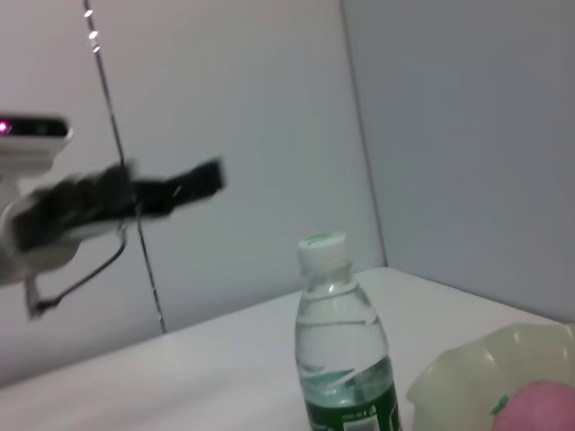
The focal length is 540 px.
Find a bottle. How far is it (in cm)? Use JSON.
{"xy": [342, 359], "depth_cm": 32.8}
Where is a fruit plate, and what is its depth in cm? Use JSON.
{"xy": [455, 394], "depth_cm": 40.0}
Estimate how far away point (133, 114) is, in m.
0.742
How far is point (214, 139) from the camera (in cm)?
77.4
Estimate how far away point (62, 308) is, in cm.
74.2
